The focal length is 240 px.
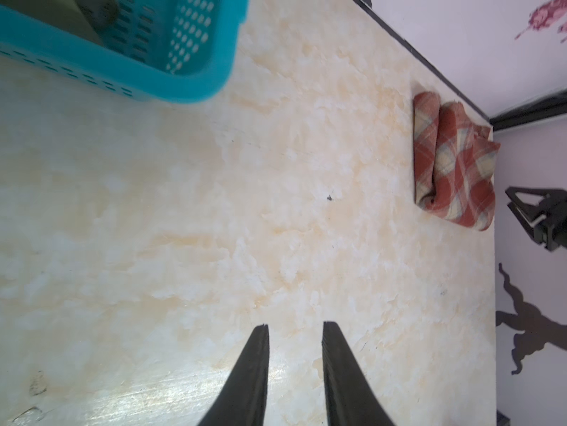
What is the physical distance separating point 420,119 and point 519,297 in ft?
1.810

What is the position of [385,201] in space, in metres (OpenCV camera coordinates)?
(0.162, -0.018, 0.370)

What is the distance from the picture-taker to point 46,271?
17.6 cm

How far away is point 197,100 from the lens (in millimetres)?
130

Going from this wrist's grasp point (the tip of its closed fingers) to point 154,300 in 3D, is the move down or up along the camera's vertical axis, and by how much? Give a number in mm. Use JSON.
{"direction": "down", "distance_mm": 21}

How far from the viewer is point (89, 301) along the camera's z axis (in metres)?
0.188

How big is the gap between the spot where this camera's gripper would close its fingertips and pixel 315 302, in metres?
0.210

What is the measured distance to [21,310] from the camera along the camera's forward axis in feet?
0.557

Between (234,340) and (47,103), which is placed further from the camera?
(234,340)

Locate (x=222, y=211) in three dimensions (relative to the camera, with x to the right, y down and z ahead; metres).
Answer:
(-0.060, -0.002, 0.239)

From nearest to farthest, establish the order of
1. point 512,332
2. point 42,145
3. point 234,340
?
point 42,145 → point 234,340 → point 512,332

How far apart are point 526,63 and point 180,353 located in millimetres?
805

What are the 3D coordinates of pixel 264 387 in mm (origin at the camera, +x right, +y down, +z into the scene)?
(-6, 56, 84)

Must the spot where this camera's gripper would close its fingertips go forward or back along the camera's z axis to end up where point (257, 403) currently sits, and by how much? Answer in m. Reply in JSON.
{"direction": "back", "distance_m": 0.023}

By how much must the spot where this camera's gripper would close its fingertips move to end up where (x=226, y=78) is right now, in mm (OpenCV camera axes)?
(-37, -121, 41)

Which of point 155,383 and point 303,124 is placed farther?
point 303,124

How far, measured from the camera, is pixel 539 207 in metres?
0.390

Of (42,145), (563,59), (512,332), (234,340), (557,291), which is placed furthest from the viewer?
(512,332)

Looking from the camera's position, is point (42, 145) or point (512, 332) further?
point (512, 332)

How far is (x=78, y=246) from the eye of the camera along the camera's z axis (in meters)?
0.185

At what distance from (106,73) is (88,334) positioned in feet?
0.577

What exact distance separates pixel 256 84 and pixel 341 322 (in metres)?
0.294

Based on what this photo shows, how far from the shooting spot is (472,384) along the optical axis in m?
0.496

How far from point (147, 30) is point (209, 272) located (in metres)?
0.207

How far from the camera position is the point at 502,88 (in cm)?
55.9

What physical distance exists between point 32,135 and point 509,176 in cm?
93.7

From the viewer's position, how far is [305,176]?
293 millimetres
